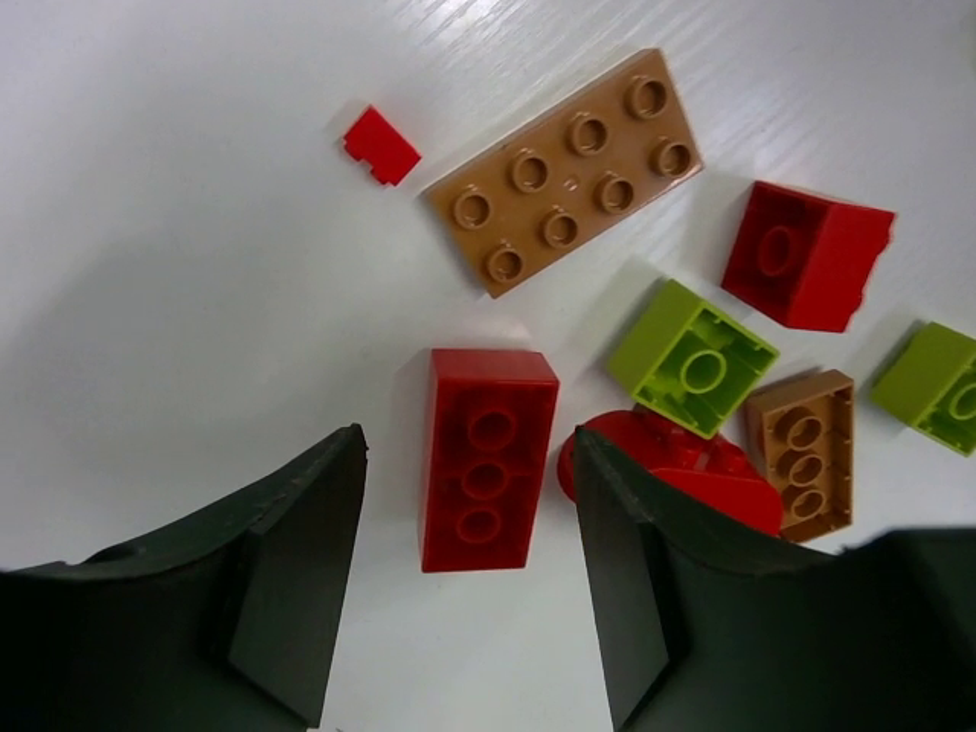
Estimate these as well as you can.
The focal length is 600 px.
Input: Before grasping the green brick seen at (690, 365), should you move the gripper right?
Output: Yes
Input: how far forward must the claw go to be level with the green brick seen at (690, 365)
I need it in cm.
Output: 2.6 centimetres
